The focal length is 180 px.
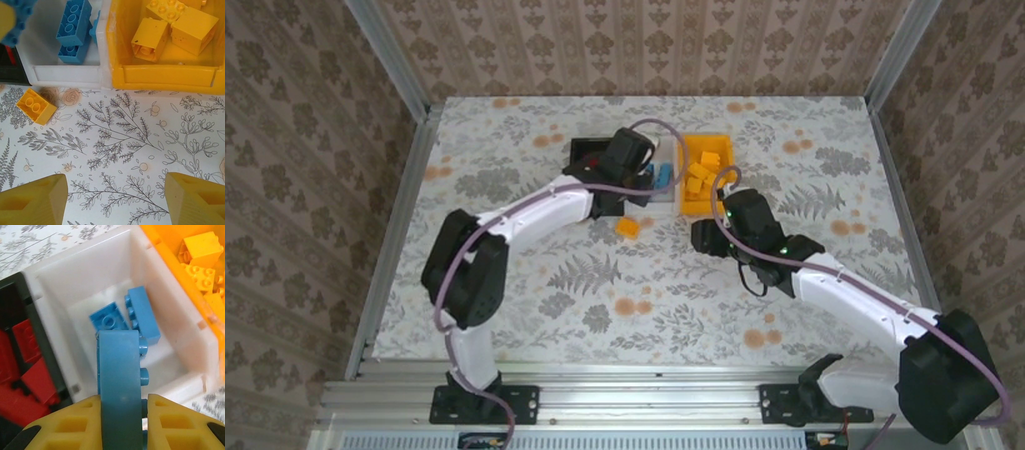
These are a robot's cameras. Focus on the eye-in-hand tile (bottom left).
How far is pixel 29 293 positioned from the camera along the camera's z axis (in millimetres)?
167

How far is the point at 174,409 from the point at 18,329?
7.94 inches

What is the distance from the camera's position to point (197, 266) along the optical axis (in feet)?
0.710

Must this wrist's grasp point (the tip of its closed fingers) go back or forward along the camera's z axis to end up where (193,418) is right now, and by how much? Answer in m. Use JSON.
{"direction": "back", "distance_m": 0.027}

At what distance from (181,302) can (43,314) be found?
0.387 feet

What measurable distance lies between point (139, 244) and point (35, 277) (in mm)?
102

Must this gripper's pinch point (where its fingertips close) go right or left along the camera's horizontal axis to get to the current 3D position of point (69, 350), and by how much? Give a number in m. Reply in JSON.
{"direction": "left", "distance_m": 0.041}

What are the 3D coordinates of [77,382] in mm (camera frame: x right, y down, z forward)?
(-26, 34, 139)

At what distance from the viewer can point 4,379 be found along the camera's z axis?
0.200 metres

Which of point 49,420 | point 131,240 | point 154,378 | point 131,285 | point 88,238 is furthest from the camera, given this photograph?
point 88,238

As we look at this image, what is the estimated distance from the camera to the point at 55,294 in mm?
209

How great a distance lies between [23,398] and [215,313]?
0.717 feet

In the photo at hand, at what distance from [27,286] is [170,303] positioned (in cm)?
13.3

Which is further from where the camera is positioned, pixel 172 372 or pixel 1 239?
pixel 1 239

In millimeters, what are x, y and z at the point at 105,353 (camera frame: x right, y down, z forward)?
(-3, 7, 84)

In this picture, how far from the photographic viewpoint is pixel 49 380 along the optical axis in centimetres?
18.8

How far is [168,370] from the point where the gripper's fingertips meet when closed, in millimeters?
130

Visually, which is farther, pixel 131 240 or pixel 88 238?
pixel 88 238

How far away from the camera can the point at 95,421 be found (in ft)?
0.222

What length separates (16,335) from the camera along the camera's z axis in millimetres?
216

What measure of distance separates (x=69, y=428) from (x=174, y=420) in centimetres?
4.2

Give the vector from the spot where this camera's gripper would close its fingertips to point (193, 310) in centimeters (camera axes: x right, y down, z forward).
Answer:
(6.1, -5.7, 5.4)

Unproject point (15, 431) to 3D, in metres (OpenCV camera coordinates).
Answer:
(-0.108, 0.105, 0.206)

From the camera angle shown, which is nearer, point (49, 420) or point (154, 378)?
point (49, 420)

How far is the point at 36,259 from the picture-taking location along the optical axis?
0.275 meters

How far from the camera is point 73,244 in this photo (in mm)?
276

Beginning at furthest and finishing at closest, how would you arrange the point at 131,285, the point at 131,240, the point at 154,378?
the point at 131,285 > the point at 154,378 > the point at 131,240
